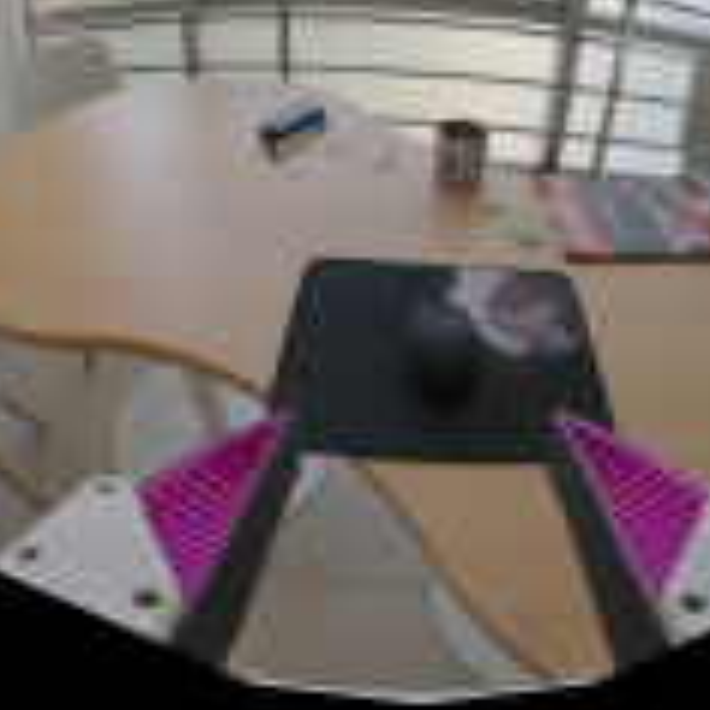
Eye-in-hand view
Estimate the camera's range to the point at (x=93, y=496).
[a] 20.9 cm
[b] 10.6 cm
Answer: b
Measure the point at (x=297, y=3) to the point at (x=634, y=249), straight line.
[a] 1089.8 cm
[b] 316.0 cm
[c] 170.1 cm
[d] 586.8 cm
Answer: c
Depth of the point at (x=424, y=448) from the viewer?
[a] 82.5 cm
[b] 42.4 cm
[c] 160.4 cm
Answer: b
What's the z-distance of the point at (x=376, y=3) from the camera?
[a] 56.3 cm
[b] 163.3 cm
[c] 95.9 cm
[d] 278.1 cm
Answer: b
Tell me the distance from the camera to the point at (x=297, y=3).
[a] 289.9 cm
[b] 165.8 cm
[c] 94.8 cm
Answer: b
Answer this for the image: the point at (x=327, y=153) closer to the camera than the point at (x=634, y=249)?
[a] Yes
[b] No
Answer: b
